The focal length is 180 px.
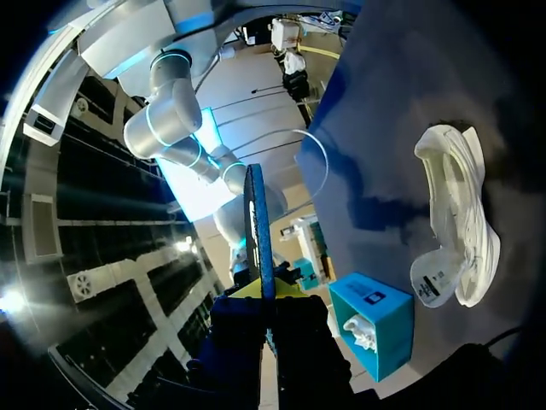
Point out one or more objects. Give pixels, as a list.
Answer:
- insole (257, 231)

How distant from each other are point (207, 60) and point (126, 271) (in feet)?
16.730

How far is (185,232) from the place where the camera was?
6405 millimetres

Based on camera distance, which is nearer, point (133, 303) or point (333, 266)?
point (333, 266)

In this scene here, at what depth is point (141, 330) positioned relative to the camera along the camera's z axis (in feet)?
9.562

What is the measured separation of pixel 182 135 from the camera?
335 millimetres

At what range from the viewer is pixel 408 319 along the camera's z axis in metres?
0.320

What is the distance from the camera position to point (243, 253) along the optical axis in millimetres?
356

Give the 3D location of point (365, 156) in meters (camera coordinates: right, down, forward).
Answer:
(0.251, -0.140, 0.418)

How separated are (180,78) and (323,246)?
1.897 m

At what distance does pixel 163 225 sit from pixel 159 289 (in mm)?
2242

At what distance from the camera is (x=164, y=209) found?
18.507 feet

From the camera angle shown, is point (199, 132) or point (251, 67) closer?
point (199, 132)

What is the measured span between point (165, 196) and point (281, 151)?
550.1 centimetres

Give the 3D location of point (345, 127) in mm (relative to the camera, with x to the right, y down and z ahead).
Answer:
(215, -237, 456)

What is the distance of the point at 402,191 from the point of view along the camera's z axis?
324mm

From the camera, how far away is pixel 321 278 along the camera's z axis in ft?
5.887

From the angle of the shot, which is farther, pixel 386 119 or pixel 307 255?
pixel 307 255
